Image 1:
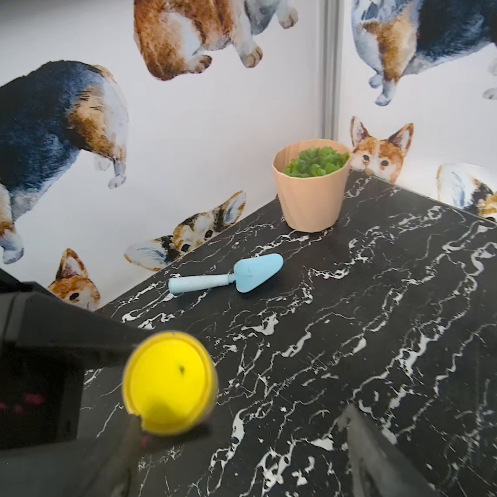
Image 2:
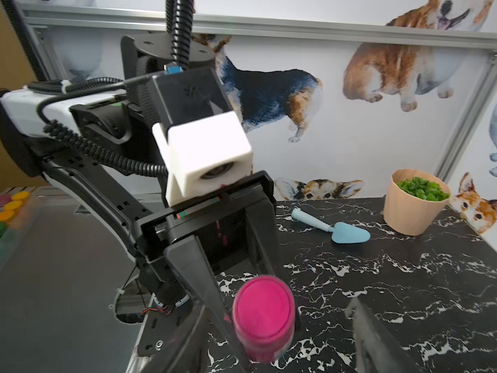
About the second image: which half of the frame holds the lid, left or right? Left.
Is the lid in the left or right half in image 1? Left.
